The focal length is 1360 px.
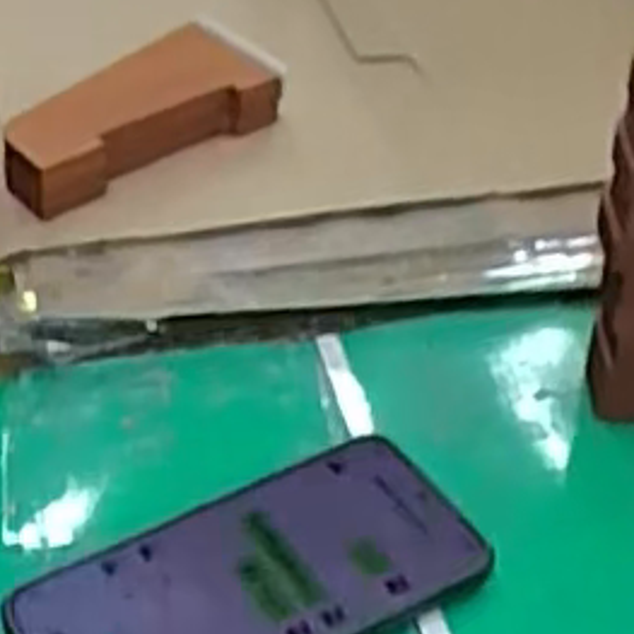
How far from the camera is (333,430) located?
0.564 m

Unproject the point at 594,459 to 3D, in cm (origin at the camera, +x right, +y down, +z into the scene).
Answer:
(11.2, 5.7, 56.7)

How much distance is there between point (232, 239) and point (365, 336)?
95 mm

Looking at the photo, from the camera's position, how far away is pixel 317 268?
0.651 m

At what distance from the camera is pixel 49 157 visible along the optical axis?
2.101 feet

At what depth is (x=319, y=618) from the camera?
473 mm

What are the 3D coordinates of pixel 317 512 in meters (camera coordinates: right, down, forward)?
(0.000, 0.071, 0.504)

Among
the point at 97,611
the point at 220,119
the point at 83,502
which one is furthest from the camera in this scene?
the point at 220,119

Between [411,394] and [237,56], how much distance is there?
0.746 ft

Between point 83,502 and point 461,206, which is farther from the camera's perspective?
point 461,206

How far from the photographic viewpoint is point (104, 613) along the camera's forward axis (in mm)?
469

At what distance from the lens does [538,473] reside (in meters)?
0.556

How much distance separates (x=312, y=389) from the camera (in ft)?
1.905

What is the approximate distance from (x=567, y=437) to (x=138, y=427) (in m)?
0.177

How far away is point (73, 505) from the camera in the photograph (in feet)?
1.727

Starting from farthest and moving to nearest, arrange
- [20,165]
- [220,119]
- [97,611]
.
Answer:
[220,119]
[20,165]
[97,611]

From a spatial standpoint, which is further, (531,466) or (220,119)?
(220,119)

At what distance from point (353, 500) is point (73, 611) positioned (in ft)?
0.361

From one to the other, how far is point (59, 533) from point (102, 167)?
227 mm

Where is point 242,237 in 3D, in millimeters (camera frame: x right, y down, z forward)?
(-37, -39, 667)

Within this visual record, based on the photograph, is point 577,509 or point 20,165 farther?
point 20,165

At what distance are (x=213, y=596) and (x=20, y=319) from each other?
0.172 meters

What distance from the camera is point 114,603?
0.473 metres
